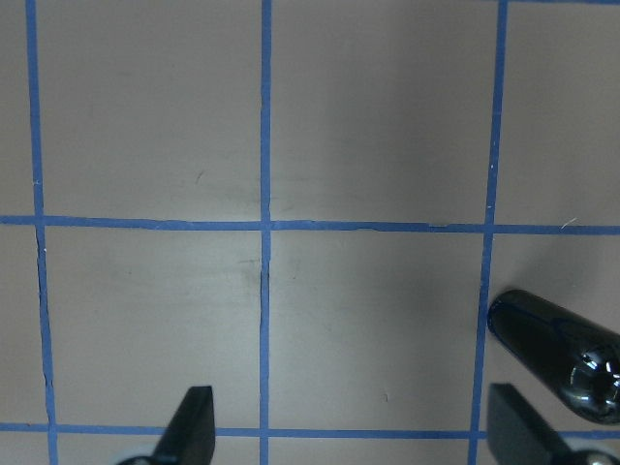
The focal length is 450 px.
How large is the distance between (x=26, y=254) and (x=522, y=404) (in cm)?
51.3

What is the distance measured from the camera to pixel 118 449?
1.681 feet

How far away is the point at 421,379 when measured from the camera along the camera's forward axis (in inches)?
19.93

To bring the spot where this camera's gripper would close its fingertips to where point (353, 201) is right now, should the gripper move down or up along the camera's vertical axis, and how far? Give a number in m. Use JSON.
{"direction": "up", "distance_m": 0.090}

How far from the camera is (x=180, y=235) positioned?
48.2 centimetres

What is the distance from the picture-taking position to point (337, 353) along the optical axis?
0.501m

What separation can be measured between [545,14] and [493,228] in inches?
8.88

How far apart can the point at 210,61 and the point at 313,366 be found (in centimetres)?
34.5

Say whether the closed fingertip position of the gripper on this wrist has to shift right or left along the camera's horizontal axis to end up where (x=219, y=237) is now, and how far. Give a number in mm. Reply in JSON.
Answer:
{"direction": "left", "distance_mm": 114}

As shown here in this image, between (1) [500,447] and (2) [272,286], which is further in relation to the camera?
(2) [272,286]

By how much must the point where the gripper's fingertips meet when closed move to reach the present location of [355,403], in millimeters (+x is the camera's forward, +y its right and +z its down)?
(348, 34, 137)

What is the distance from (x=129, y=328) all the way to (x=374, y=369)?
10.87 inches

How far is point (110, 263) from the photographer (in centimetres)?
48.5

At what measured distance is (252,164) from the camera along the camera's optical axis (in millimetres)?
473

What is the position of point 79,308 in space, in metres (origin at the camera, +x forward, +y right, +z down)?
(0.491, -0.257, 0.084)

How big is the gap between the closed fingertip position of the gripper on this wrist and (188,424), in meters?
0.061

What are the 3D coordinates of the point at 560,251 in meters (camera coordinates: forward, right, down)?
(0.490, 0.270, 0.022)

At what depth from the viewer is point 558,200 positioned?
0.483 meters

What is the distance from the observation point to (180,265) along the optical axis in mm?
486

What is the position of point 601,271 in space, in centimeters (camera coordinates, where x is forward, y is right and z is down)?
(49.4, 31.7, 4.4)

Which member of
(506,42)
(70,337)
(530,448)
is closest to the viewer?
(530,448)

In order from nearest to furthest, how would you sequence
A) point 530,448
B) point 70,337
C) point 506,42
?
point 530,448 < point 506,42 < point 70,337

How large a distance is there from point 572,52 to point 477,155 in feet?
0.466

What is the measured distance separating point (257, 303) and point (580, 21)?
1.476 ft

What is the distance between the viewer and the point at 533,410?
126mm

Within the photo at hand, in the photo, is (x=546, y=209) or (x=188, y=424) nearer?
(x=188, y=424)

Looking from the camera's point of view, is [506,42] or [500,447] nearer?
[500,447]
